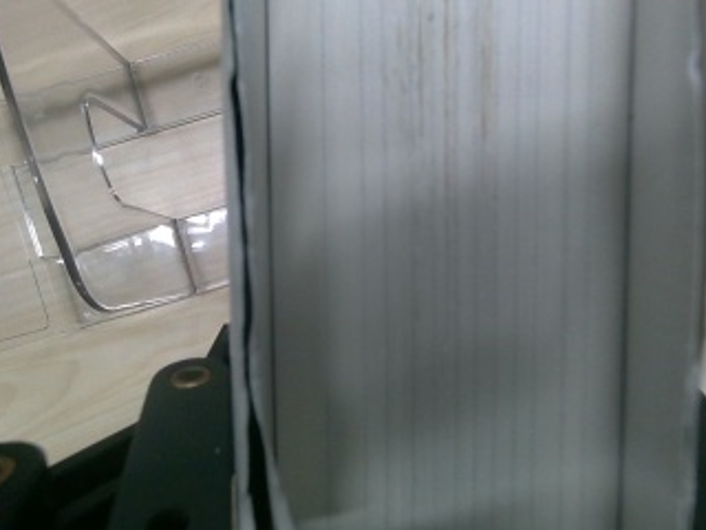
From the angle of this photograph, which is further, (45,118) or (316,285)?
(45,118)

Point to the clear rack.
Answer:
(113, 237)

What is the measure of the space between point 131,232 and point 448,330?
0.263 m

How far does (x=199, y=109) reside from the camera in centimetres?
27.8

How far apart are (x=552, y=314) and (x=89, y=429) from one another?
0.992 ft

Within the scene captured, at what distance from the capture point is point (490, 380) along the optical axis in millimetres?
61

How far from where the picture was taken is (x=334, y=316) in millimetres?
61

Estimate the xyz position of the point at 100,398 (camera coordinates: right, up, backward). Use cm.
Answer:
(-15.2, -8.0, -28.2)

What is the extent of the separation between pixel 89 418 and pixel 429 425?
0.940 feet

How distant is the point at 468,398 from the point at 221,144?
10.13 inches

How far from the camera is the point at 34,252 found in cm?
27.5

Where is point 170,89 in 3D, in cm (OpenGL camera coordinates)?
(-10.7, 10.3, -27.6)

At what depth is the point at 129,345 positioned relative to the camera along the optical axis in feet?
0.925

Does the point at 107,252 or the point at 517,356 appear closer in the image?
the point at 517,356

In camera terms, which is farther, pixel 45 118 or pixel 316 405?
pixel 45 118

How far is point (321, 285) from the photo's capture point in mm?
60

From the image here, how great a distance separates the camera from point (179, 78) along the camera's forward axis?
0.906ft

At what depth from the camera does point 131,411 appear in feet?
0.930
